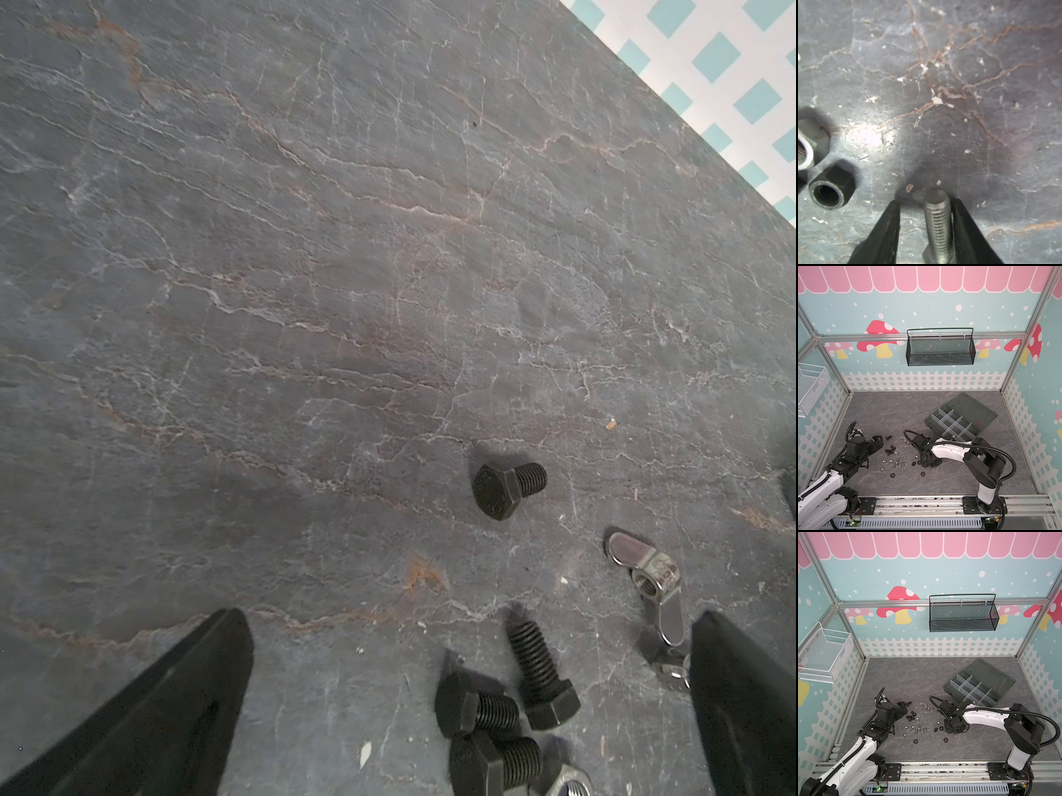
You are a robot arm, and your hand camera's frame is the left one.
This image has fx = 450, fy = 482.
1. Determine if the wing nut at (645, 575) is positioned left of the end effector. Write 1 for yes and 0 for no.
0
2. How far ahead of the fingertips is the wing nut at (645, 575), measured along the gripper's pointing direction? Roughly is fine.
10 cm
